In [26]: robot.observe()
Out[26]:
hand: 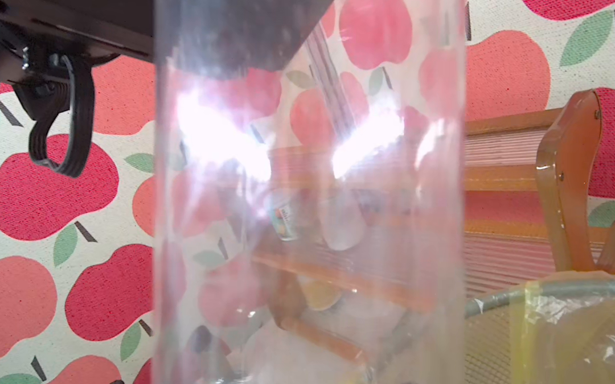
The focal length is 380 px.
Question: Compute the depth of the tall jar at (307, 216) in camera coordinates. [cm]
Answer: 5.7 cm, roughly.

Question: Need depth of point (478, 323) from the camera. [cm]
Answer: It's about 20.9 cm away.

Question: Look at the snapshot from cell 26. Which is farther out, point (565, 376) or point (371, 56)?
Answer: Point (565, 376) is the more distant one.

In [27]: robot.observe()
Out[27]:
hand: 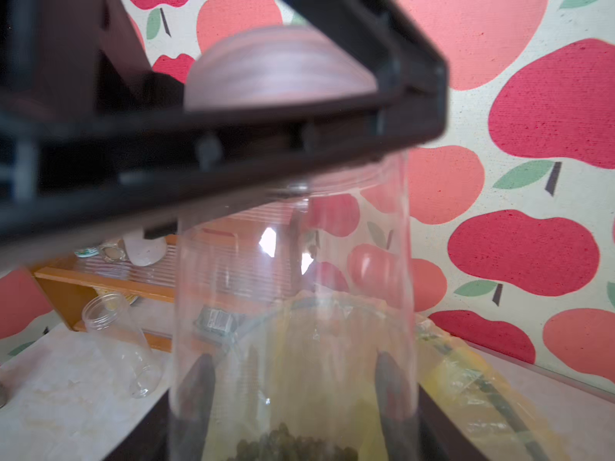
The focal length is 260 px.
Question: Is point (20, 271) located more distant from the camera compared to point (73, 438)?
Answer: yes

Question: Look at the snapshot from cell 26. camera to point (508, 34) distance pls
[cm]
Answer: The depth is 47.8 cm.

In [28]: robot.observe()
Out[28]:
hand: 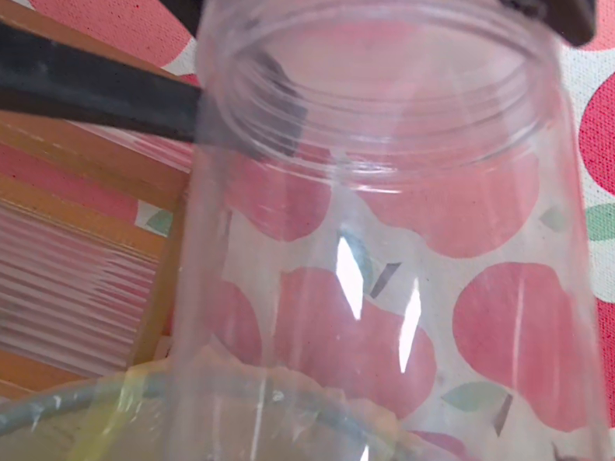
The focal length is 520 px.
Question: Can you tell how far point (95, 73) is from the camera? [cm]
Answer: I'd estimate 9.6 cm.

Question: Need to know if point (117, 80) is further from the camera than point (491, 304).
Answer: yes

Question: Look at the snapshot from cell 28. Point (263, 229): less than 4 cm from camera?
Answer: no

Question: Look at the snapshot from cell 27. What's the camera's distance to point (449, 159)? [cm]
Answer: I'd say 42.2 cm.

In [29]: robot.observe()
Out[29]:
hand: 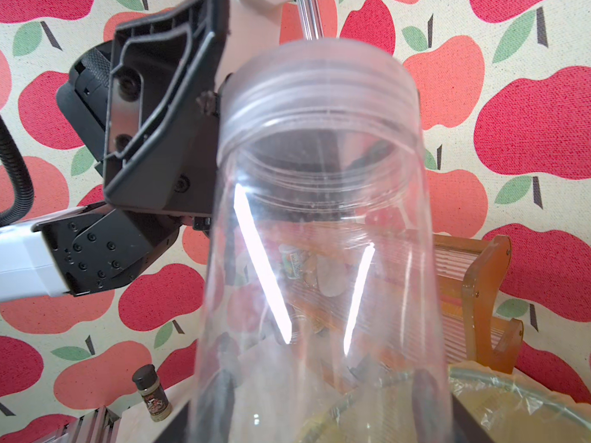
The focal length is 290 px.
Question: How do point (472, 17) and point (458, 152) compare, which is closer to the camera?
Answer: Going with point (472, 17).

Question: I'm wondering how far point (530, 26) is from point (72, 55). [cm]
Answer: Somewhere around 75.9 cm.

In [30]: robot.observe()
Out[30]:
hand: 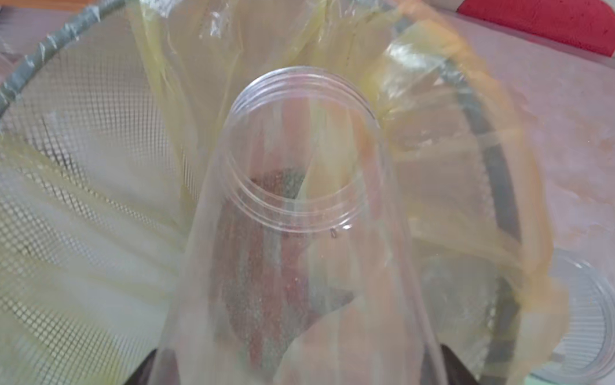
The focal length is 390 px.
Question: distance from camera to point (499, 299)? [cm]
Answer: Its depth is about 13.6 cm.

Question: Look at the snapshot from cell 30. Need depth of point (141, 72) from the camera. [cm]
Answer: About 21.0 cm from the camera.

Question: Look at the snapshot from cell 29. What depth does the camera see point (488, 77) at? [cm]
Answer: 41.3 cm, roughly.

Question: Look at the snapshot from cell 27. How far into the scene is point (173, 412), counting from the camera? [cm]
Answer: Estimated at 6.5 cm.

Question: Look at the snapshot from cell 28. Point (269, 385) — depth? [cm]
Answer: About 5.6 cm.

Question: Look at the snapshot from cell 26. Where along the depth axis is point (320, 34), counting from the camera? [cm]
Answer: Approximately 6.4 cm.

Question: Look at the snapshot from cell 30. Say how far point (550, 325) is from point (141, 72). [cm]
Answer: 21.3 cm

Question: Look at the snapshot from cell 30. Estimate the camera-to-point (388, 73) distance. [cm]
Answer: 16.2 cm from the camera.

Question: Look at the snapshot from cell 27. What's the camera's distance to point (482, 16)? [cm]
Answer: About 33.5 cm.

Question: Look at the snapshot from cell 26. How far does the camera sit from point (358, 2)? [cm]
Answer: Close to 6.6 cm.

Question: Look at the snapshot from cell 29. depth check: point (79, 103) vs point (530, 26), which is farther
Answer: Point (530, 26) is more distant.

